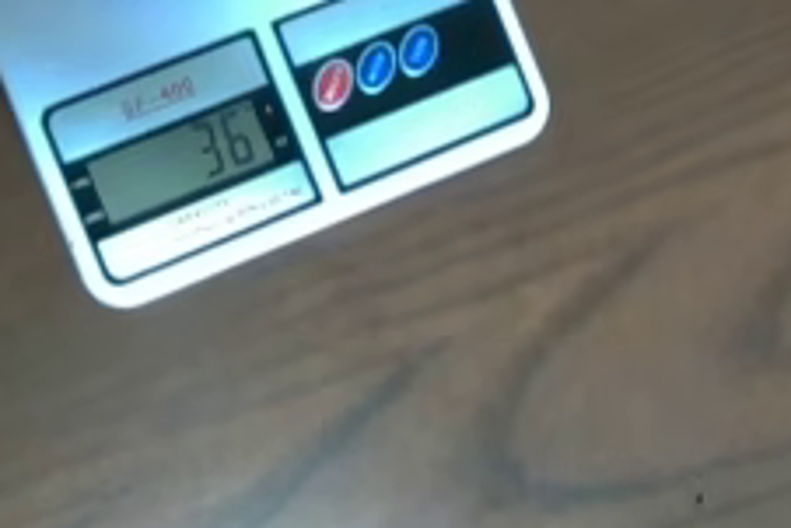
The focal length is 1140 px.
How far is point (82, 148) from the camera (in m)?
0.325
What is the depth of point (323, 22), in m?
0.339
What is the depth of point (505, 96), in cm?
34.5
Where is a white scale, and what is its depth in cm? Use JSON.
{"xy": [271, 64], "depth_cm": 33.6}
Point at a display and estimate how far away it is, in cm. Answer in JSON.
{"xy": [215, 148], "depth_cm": 33.3}
